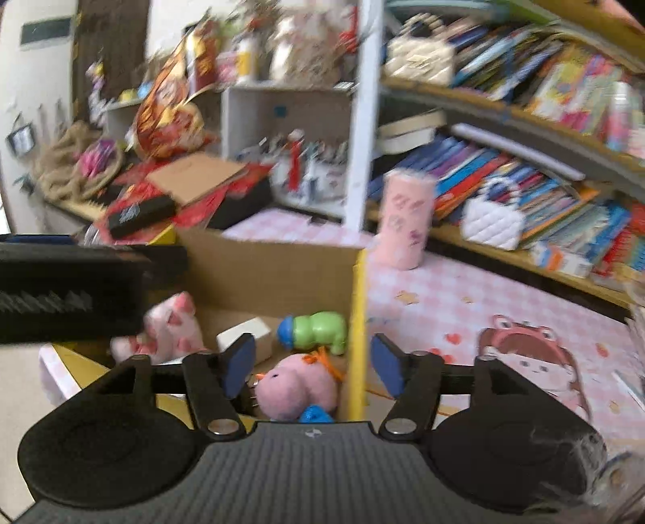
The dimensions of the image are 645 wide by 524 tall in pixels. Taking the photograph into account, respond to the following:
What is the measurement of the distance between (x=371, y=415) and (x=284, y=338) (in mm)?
125

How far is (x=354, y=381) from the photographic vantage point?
0.588 ft

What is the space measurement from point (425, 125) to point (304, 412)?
0.560 meters

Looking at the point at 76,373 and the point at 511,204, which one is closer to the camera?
the point at 76,373

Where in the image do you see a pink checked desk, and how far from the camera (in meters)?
(444,290), 0.471 meters

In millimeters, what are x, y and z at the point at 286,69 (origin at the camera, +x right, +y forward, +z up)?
(-49, 491, 386)

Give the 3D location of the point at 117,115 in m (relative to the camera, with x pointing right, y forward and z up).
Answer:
(-0.871, 1.009, 0.683)

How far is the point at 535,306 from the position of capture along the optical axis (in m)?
0.440

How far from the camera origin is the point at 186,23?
34.08 inches

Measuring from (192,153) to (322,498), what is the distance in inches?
36.74

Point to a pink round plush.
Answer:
(296, 389)

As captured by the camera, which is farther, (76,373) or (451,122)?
(451,122)

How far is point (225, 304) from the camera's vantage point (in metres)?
0.389

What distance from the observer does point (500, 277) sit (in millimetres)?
519

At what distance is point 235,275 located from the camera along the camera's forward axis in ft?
1.184

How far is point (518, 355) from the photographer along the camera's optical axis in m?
0.342

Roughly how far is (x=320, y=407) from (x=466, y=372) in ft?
0.586

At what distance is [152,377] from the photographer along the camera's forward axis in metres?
0.076

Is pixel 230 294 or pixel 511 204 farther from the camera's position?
pixel 511 204
